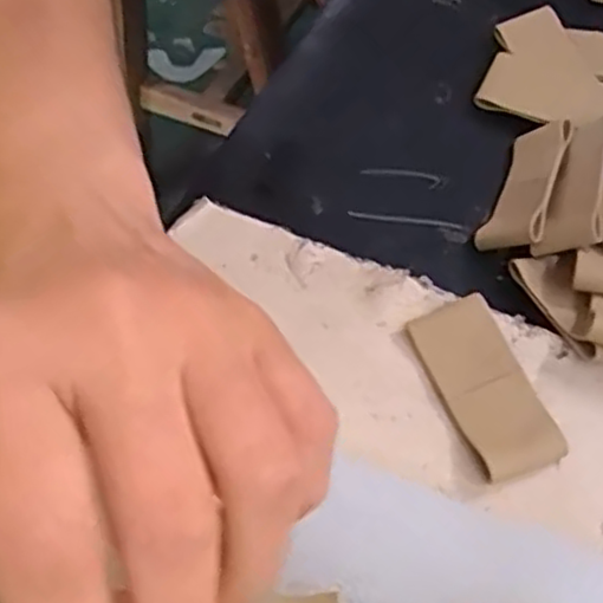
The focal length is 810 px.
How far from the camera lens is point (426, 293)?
0.896 ft

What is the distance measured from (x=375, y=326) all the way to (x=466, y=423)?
0.045m

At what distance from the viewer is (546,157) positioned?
30.2 centimetres

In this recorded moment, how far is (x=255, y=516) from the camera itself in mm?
162

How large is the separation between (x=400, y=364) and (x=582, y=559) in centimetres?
8.3

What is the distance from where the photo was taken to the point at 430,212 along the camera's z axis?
1.049 feet

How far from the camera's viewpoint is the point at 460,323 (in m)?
0.262

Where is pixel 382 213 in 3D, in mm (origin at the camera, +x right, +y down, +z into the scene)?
(33, -35, 319)

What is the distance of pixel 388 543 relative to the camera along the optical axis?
21.5cm

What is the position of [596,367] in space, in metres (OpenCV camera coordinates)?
(0.097, 0.022, 0.255)

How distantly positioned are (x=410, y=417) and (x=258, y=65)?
72.7 centimetres

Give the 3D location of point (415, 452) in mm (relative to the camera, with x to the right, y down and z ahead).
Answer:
(36, 46, 248)

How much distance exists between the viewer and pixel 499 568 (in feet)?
0.683

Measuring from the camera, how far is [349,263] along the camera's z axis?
280mm

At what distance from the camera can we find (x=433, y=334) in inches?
10.29

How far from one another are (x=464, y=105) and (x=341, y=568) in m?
0.212

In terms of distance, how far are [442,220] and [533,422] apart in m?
0.102
